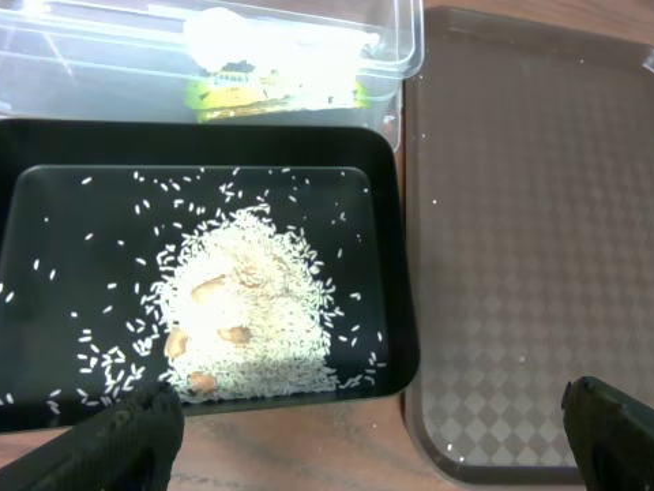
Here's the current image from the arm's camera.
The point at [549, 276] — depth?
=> The range from the camera to the point at [549, 276] is 33.3 centimeters.
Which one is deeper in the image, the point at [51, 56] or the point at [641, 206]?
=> Checking the point at [641, 206] against the point at [51, 56], the farther from the camera turns out to be the point at [641, 206].
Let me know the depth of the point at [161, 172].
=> Measured from the camera, the point at [161, 172] is 33.2 centimeters away.
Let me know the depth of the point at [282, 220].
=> In this image, the depth of the point at [282, 220] is roughly 32.6 centimeters.
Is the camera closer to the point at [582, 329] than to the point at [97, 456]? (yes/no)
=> no
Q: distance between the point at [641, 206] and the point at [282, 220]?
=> In the real scene, the point at [641, 206] and the point at [282, 220] are separated by 31.3 centimeters, point to point.
